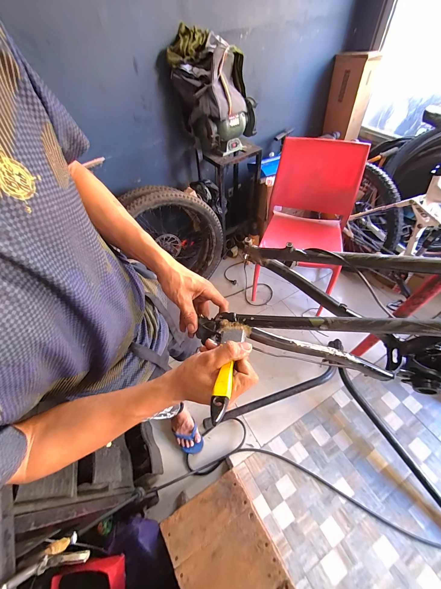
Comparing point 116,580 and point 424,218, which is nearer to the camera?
point 116,580

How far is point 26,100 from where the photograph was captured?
21.1cm

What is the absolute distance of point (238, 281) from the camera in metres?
1.733

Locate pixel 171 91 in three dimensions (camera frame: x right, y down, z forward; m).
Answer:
(-0.229, -0.953, 1.130)

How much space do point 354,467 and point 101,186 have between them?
4.462 ft

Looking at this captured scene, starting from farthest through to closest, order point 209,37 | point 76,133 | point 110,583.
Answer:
1. point 209,37
2. point 110,583
3. point 76,133

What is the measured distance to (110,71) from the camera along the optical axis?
41.12 inches

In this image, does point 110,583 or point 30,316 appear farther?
point 110,583

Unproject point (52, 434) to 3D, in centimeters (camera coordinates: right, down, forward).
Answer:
(-22.2, 18.5, 31.7)

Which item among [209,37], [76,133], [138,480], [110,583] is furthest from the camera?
[209,37]

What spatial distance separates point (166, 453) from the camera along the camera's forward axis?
1.106 meters

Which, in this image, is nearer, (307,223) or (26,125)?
(26,125)

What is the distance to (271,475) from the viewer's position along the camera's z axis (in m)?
1.042

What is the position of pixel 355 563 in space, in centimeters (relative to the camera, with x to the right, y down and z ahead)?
(48.8, 97.3, 87.2)

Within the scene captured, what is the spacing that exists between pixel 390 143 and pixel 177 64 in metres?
1.370

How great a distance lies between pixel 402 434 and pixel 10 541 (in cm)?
140.2

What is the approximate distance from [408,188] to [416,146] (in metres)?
0.227

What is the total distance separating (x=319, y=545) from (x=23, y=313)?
1278mm

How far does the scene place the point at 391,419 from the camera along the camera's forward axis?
3.742ft

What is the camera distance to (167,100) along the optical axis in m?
1.171

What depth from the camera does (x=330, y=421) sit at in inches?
44.89

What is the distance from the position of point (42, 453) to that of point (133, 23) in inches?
54.64

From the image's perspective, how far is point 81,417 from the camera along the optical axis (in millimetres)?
326
